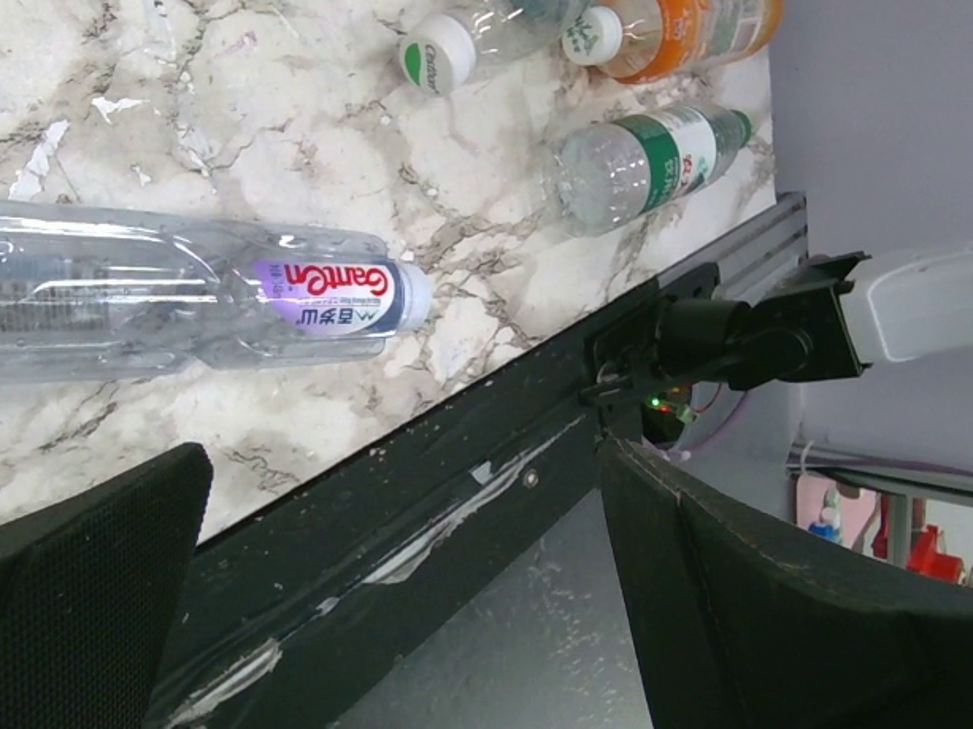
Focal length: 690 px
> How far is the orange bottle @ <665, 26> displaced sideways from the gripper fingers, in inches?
5.7 inches to the right
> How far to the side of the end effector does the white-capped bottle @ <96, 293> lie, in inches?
3.8 inches to the left
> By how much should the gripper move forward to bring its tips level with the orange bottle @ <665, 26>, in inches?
12.8 inches
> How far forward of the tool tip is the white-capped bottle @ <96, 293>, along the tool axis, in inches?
2.8 inches
